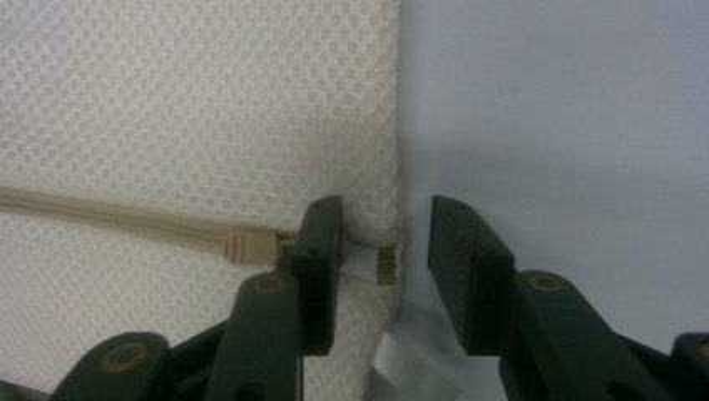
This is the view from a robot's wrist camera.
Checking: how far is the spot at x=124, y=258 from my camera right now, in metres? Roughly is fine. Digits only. 0.13
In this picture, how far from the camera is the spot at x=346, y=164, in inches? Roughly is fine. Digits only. 4
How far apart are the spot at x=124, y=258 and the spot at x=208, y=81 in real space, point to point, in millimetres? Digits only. 71
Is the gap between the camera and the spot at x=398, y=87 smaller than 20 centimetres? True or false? true
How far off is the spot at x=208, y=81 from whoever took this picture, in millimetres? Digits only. 99
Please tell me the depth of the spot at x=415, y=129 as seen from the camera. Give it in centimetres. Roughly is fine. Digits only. 11
